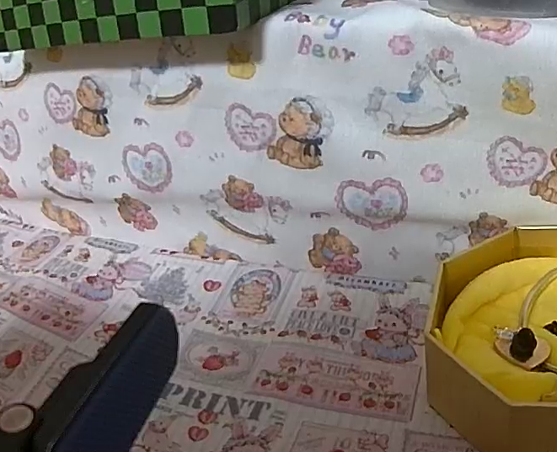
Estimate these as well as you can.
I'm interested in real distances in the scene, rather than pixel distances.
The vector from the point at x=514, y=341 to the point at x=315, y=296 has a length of 10.7 centimetres.
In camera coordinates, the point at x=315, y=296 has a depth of 26.7 centimetres.
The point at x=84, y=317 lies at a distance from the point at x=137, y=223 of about 7.8 centimetres.
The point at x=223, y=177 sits 27.4 centimetres from the camera.
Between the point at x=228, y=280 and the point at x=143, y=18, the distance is 14.5 centimetres.
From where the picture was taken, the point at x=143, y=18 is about 22.3 centimetres away.
